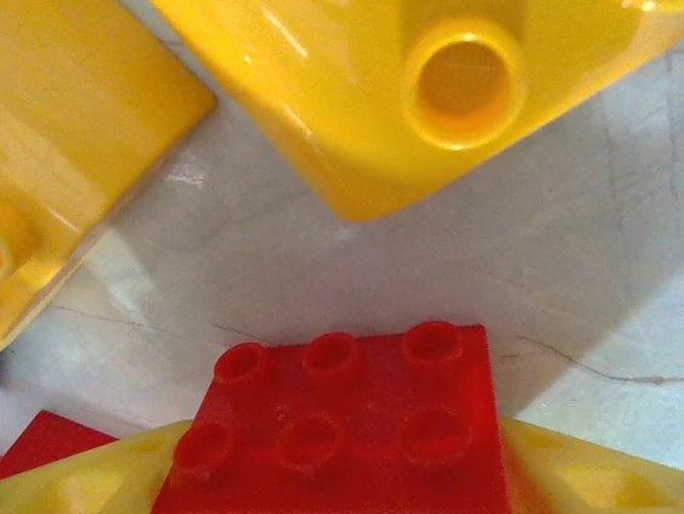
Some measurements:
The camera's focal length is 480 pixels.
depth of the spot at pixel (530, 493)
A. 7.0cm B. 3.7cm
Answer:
A.
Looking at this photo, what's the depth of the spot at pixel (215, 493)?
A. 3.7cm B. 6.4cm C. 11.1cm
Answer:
B.
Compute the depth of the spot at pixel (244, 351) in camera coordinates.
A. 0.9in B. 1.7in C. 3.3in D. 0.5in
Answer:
C.
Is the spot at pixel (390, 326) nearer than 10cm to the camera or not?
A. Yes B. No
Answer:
A.
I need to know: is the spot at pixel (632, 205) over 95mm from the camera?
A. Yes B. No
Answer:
B.
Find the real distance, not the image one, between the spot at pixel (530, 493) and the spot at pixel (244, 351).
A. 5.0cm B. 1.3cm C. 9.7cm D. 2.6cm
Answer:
A.
